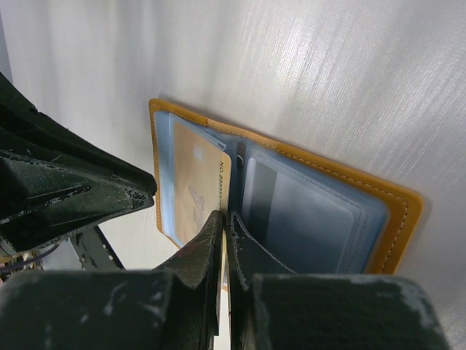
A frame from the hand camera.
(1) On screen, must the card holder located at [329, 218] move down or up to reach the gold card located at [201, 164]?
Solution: up
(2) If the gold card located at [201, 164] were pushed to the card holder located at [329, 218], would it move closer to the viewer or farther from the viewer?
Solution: closer
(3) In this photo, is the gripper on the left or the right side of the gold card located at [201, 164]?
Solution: right
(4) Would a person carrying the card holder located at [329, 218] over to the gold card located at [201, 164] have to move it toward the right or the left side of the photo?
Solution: left
